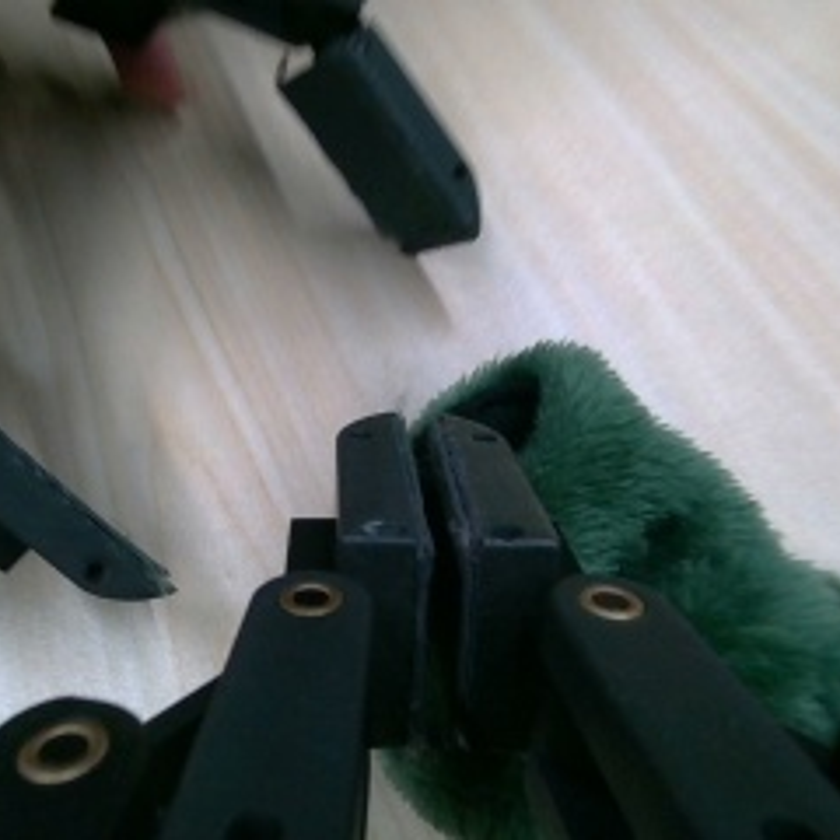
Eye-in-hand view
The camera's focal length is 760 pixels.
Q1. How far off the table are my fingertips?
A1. 2.2 cm.

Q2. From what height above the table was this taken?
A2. 12.7 cm.

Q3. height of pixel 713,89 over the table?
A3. 0.0 cm.

